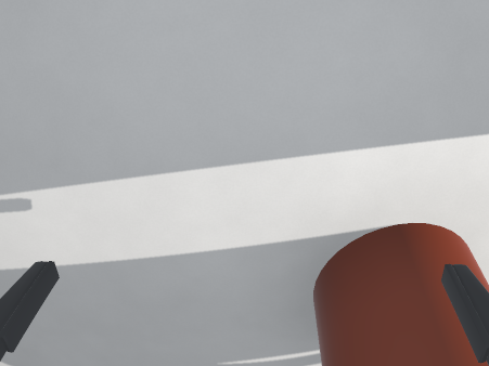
### to get to the mug at (401,337), which way does the gripper go and how far on each axis
[A] right: 49 mm, down: 35 mm and forward: 10 mm
[B] left: 49 mm, up: 35 mm and forward: 10 mm
[C] left: 49 mm, down: 35 mm and forward: 10 mm
[D] right: 49 mm, up: 35 mm and forward: 10 mm
[A] right: 49 mm, down: 35 mm and forward: 10 mm

### What advance is still needed to bring the fingertips level with point (193,238)?
[A] 36 mm
[B] 109 mm
[C] 62 mm
[C] 62 mm

### Which way, and how far, should the hand shift sideways to be centered on point (193,238)?
[A] right: 27 mm
[B] left: 27 mm
[B] left: 27 mm

